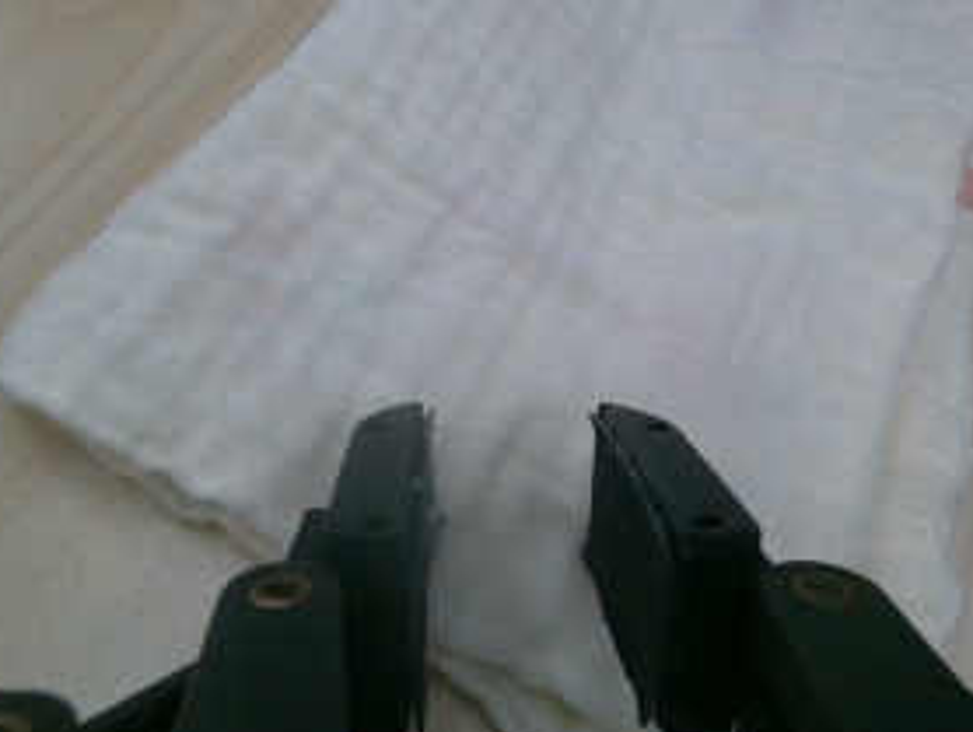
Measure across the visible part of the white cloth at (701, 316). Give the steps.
True size: about 15.2 cm
Opposite edges: (302, 46), (960, 492)
Size in pixels = sqrt((960 - 302)^2 + (492 - 46)^2) = 795 px
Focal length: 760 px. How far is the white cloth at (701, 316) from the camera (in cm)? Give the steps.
Depth = focal length * true size / size in pixels = 760 * 15.2 / 795 = 14.5 cm
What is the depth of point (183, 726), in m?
0.053
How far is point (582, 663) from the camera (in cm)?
11.3
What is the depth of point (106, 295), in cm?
12.4
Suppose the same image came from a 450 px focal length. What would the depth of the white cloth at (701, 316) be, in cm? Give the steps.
Depth = focal length * true size / size in pixels = 450 * 15.2 / 795 = 8.6 cm
